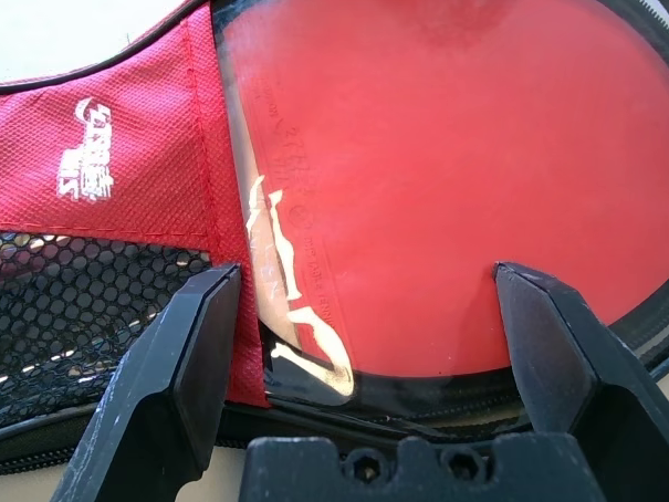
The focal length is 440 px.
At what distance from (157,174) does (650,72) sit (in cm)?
17.0

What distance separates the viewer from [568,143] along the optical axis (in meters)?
0.14

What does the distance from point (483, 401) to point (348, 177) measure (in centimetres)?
7.9

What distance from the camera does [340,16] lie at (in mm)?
153

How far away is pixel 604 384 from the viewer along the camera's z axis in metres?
0.07

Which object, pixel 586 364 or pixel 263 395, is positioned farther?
pixel 263 395

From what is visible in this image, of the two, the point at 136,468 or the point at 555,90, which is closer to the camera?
the point at 136,468

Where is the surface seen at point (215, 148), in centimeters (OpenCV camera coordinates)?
(-3.7, -3.1, 13.4)

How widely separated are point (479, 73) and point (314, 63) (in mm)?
57

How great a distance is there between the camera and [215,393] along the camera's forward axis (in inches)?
3.79

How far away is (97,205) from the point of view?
0.12m

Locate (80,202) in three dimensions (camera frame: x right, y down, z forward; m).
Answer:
(-0.073, -0.014, 0.125)

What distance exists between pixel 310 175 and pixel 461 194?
4.9 centimetres

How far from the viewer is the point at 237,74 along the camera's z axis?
146 millimetres

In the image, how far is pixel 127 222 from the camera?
4.98 inches

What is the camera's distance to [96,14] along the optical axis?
6.70 inches

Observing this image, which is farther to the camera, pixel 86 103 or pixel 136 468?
pixel 86 103

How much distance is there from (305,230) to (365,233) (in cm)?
1.8

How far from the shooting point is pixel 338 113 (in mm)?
145

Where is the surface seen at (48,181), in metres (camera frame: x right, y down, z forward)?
(-0.084, -0.020, 0.127)

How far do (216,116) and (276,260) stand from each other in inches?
1.95
